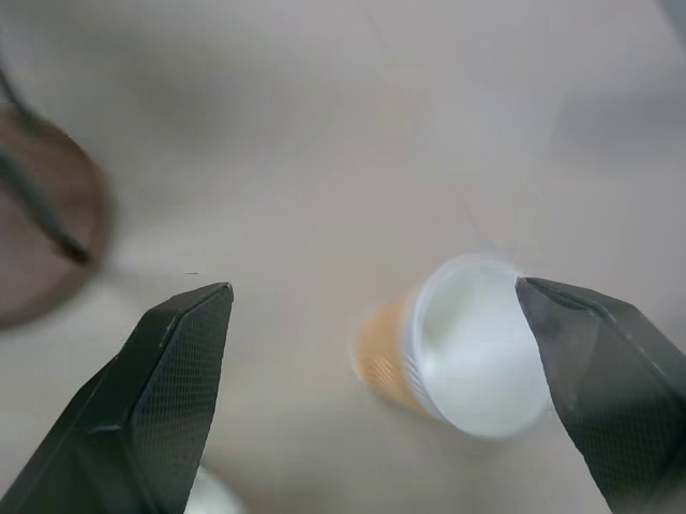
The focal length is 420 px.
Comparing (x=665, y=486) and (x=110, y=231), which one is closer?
(x=665, y=486)

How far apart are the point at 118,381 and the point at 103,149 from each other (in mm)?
201

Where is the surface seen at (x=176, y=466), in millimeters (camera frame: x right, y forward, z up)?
(-26, 68, -34)

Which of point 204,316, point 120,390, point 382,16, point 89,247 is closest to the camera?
point 120,390

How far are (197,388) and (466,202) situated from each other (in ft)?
0.931

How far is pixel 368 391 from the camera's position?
0.826ft

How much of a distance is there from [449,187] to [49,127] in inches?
10.08

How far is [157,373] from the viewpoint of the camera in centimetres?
6.3

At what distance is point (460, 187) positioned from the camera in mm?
325

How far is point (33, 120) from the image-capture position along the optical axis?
21.0 centimetres

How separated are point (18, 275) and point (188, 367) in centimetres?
17.1

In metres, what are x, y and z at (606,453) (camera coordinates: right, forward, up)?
(0.046, 0.071, -0.034)

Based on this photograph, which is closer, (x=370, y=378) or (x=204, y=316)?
(x=204, y=316)

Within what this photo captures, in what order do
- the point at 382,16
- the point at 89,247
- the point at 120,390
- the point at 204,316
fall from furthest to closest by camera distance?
1. the point at 382,16
2. the point at 89,247
3. the point at 204,316
4. the point at 120,390

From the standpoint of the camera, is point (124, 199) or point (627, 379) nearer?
point (627, 379)

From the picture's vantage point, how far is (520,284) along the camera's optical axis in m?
0.102

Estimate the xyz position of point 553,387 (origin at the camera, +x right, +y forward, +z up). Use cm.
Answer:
(4.4, 8.6, -2.7)

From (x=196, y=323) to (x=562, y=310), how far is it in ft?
0.232

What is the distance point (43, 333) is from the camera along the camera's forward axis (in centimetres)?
19.3

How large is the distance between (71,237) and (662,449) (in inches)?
9.20

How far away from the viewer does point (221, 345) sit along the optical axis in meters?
0.094

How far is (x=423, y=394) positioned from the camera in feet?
0.595

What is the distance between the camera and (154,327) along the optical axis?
0.071 meters
